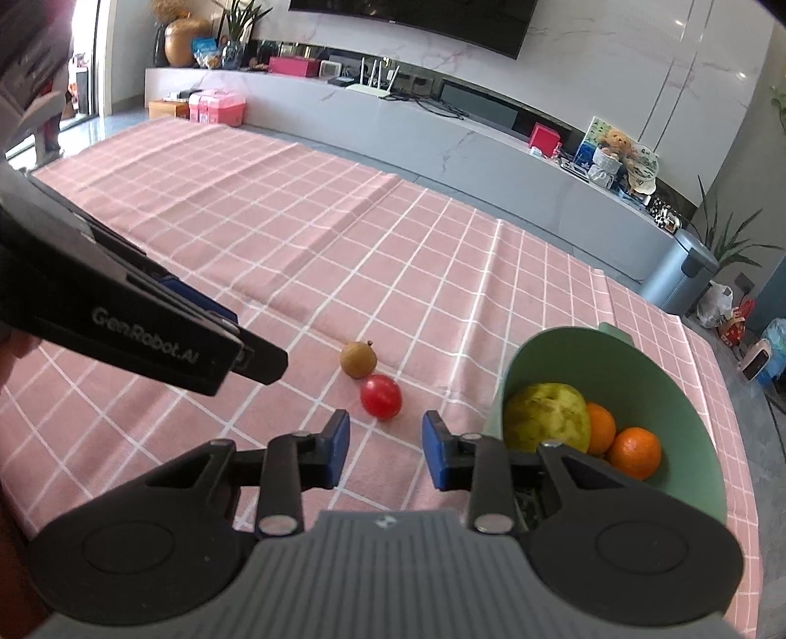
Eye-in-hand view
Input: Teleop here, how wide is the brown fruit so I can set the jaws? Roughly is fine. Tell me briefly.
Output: Best guess: 1 inch.
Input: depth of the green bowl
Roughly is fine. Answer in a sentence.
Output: I'd say 9 inches.
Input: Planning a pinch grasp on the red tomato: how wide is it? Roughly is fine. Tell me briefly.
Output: Best guess: 1 inch.
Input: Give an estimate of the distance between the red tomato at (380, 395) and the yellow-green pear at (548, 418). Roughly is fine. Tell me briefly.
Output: About 4 inches apart.
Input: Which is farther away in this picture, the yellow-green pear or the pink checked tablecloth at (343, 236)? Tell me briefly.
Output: the pink checked tablecloth
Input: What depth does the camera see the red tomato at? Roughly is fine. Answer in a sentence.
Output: I'd say 9 inches.
